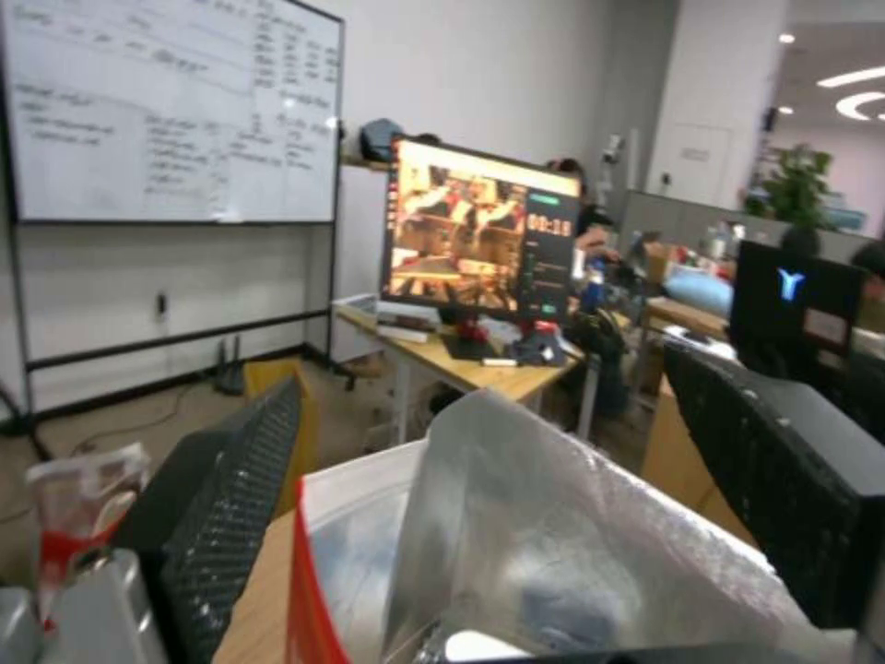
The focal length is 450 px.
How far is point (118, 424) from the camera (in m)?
2.241
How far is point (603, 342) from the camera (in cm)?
169.0
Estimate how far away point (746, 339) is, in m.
1.444
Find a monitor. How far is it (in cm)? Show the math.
Position in the image: (480, 227)
Edge pixels: (385, 218), (572, 244)
Size in the image = sqrt((572 - 385)^2 + (244 - 218)^2) = 189 px
Actual size ≈ 59.3 cm
Depth = focal length * actual size / size in the image = 450 * 59.3 / 189 = 141.2 cm
